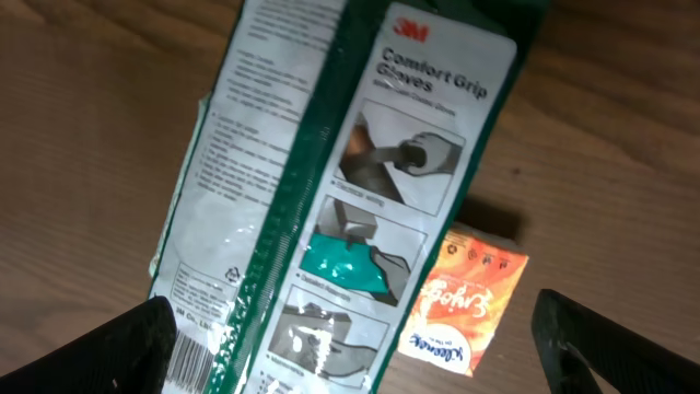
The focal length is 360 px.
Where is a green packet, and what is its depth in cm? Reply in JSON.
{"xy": [348, 113], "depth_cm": 16.5}
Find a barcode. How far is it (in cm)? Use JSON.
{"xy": [193, 357], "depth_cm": 19.0}
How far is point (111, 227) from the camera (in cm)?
23.8
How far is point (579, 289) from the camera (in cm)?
19.3
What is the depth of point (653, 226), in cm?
18.0
